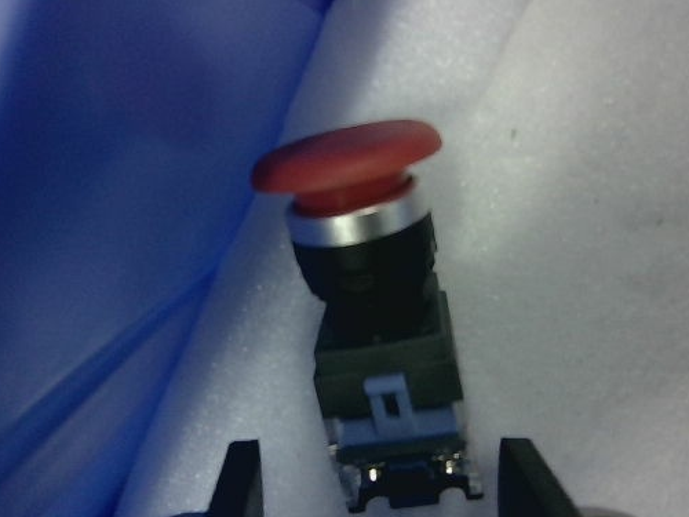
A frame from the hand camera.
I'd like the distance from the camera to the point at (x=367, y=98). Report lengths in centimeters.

15.0 cm

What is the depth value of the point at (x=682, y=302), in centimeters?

15.5 cm

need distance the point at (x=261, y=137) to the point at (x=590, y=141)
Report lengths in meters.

0.075 m

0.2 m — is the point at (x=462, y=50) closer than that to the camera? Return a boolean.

true

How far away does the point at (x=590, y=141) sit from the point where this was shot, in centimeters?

14.7 cm

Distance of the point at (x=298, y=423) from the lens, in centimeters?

17.3 cm

